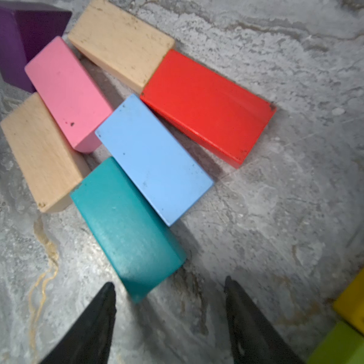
fingertips to the pale blue brick at (x=155, y=158) - 60 millimeters
end-effector offset to the teal brick at (x=126, y=226) - left 22 millimeters; up 27 millimeters; forward 12 millimeters
gripper tip distance to the red brick at (x=207, y=104) - 85 millimeters
